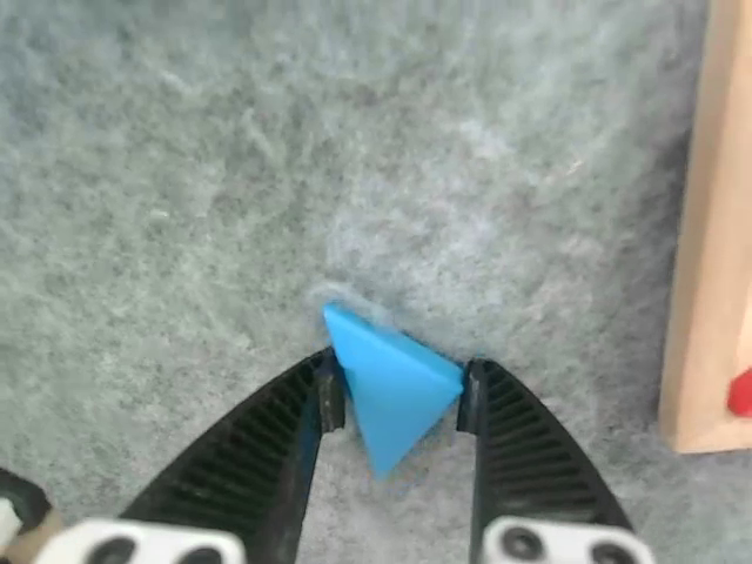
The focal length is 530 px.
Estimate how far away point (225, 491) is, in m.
0.084
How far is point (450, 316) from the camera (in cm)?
11.3
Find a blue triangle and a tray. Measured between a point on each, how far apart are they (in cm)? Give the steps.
Blue triangle: at (393, 373), depth ~ 11.2 cm
Tray: at (695, 236), depth ~ 9.6 cm
Gap across the image ~ 6.1 cm
Depth gap = 11.2 - 9.6 = 1.6 cm
Straight-line distance = sqrt(gap across the image**2 + depth gap**2) = sqrt(6.1**2 + 1.6**2) = 6.3 cm
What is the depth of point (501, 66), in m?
0.089
